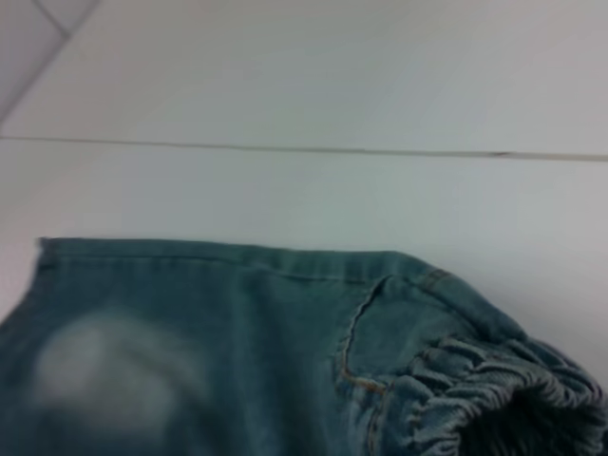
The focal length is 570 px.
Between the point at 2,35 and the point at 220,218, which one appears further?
the point at 2,35

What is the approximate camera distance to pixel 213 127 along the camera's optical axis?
56.7cm

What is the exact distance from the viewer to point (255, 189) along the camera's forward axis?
1.569ft

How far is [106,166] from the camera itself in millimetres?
627

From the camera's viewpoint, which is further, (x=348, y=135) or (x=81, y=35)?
(x=81, y=35)

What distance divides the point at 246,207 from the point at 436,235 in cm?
17.1

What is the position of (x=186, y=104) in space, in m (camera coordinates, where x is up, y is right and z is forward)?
(0.135, -0.133, 0.621)

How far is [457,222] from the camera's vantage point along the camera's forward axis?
0.36 metres

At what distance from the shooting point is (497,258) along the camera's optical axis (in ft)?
1.10

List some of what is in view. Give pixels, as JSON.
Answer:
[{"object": "back pocket", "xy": [379, 332]}, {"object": "gathered waistband", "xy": [495, 390]}]

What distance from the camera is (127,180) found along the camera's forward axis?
58.9cm

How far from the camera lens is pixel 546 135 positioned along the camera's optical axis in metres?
0.37

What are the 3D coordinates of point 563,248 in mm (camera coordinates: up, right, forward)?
(-11, 140, 321)

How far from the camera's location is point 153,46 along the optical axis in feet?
2.46

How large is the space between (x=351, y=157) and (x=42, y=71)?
60.8 centimetres

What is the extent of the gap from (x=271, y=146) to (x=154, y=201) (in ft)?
0.43

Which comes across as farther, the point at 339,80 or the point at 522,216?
the point at 339,80

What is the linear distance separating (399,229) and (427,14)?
0.23m
